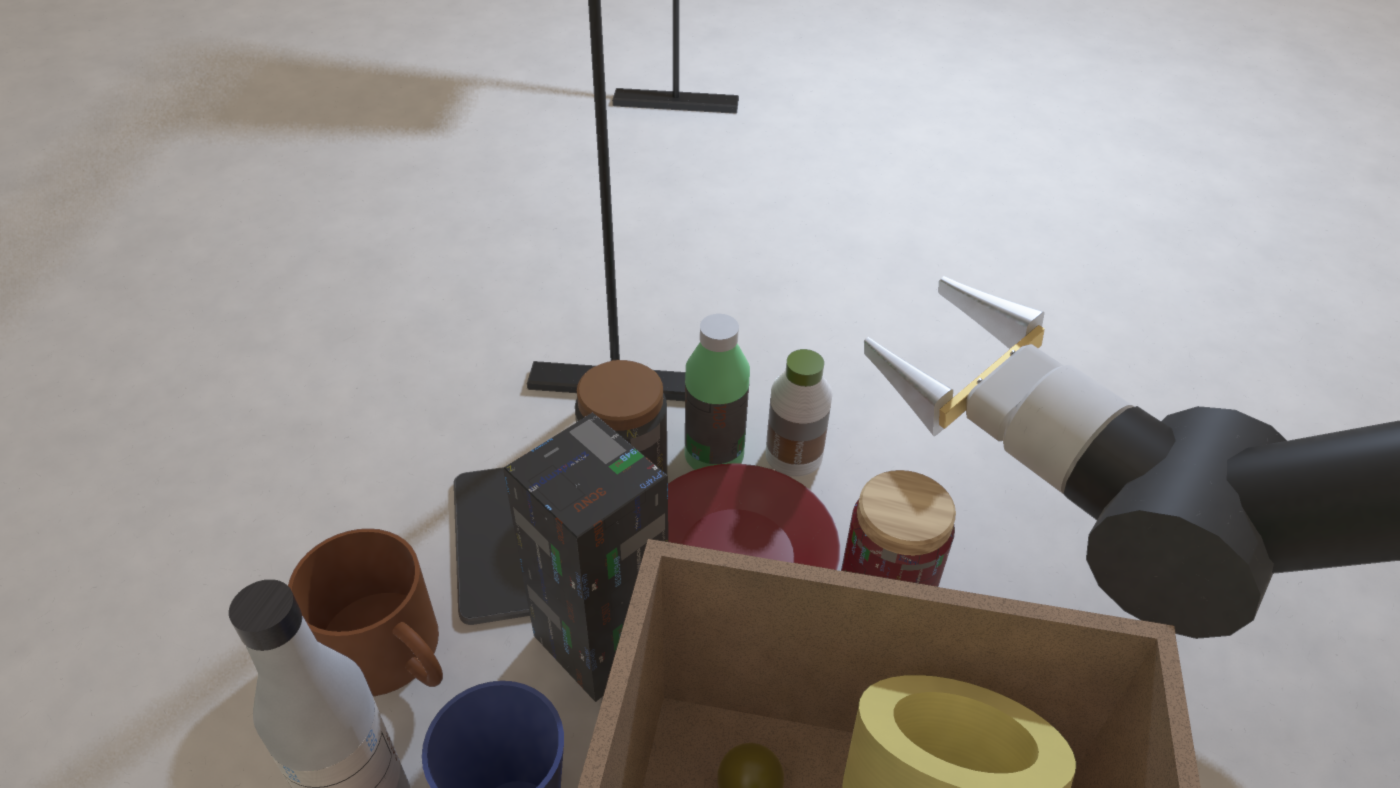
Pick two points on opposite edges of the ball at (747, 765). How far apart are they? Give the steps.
Real size ≈ 3.9 cm
Edge pixels: (719, 765), (781, 765)
Size in the image = 781 - 719 = 62 px
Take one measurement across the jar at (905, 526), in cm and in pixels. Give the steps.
Real size ≈ 6.8 cm
Edge pixels: (851, 516), (953, 536)
Size in the image = sqrt((953 - 851)^2 + (536 - 516)^2) = 104 px
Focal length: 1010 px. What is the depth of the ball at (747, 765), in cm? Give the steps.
Distance = focal length * real size / size in the image = 1010 * 3.9 / 62 = 63.5 cm
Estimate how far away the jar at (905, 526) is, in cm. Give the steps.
Distance = focal length * real size / size in the image = 1010 * 6.8 / 104 = 66.0 cm
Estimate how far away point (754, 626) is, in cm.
62.4
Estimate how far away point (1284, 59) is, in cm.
141.9
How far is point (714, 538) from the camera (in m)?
0.806
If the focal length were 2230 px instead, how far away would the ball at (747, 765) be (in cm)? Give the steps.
Distance = focal length * real size / size in the image = 2230 * 3.9 / 62 = 140.3 cm
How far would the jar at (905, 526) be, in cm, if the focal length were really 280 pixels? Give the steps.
Distance = focal length * real size / size in the image = 280 * 6.8 / 104 = 18.3 cm
